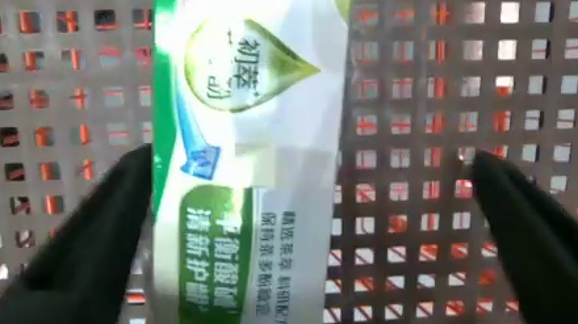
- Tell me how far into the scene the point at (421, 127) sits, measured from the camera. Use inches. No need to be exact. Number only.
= 5
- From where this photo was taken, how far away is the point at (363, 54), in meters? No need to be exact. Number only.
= 0.13
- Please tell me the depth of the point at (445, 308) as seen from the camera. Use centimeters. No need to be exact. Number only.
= 15
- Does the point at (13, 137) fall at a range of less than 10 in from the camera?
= Yes
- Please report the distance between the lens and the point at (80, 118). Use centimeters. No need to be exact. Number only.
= 13
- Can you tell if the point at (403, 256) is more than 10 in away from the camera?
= No
